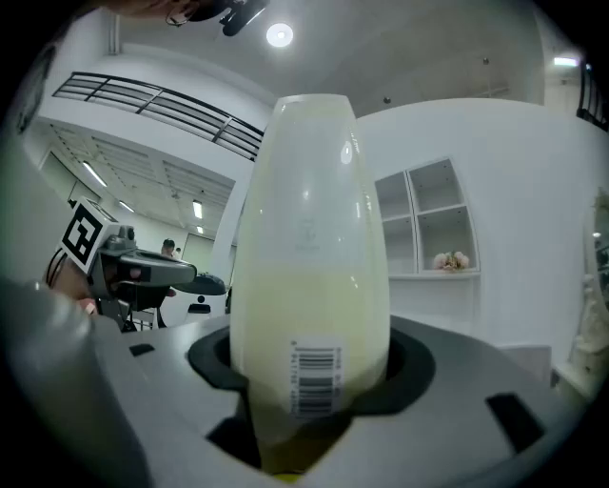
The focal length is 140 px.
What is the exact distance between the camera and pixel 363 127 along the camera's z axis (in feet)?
4.90

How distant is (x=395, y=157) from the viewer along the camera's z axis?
1050 millimetres

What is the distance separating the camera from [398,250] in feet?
2.87

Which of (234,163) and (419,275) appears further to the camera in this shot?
(234,163)

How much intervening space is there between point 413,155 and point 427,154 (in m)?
0.12

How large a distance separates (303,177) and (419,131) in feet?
5.25

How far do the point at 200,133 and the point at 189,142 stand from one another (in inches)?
12.76

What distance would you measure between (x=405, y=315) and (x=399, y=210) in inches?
28.41

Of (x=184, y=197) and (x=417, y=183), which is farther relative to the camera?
(x=184, y=197)

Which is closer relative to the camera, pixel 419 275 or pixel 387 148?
pixel 419 275

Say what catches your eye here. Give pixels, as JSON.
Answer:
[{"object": "barcode label", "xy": [314, 377]}]

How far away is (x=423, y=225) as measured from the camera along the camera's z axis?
0.70 meters

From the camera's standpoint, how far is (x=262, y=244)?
65mm

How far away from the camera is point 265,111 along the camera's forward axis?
2.52 meters

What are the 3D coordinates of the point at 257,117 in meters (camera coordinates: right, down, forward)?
(-1.019, -2.548, 2.360)

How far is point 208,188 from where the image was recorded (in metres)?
2.31

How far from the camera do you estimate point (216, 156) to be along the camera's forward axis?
5.536 feet

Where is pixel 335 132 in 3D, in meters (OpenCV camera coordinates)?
(0.020, -0.076, 0.086)
